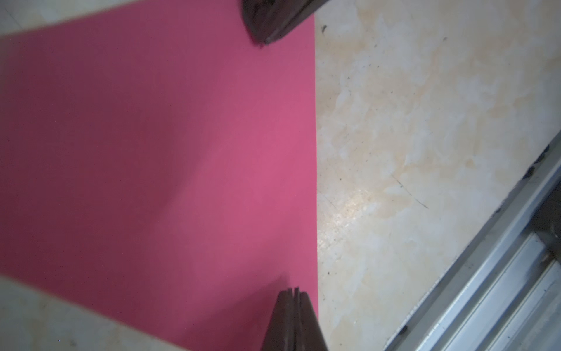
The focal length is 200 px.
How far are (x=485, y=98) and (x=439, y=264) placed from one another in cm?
11.4

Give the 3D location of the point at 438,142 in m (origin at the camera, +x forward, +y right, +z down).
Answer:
(0.134, 0.104, -0.026)

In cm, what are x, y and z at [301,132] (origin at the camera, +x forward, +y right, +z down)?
(11.8, 1.0, -2.8)

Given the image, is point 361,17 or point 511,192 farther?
point 511,192

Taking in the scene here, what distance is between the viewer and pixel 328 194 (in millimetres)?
123

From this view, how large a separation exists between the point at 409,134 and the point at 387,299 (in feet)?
0.345

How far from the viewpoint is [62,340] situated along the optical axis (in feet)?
0.342

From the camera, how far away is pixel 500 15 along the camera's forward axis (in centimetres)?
13.7

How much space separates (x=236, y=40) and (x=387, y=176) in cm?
11.8

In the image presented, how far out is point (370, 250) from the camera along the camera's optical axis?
0.425 ft

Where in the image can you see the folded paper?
(182, 151)

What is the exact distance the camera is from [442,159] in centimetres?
13.5

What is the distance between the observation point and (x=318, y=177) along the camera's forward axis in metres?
0.122

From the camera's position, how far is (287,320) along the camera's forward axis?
7.2 cm

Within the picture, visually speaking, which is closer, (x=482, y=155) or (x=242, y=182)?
(x=242, y=182)

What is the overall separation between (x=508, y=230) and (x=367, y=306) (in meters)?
0.117

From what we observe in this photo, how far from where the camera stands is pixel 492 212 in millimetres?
143
